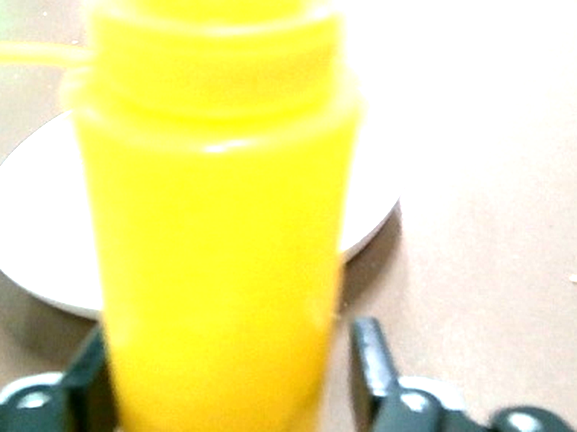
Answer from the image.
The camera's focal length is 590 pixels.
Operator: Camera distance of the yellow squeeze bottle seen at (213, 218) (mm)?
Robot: 87 millimeters
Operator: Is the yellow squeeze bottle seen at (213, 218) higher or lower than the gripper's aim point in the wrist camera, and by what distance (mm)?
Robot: up by 55 millimeters
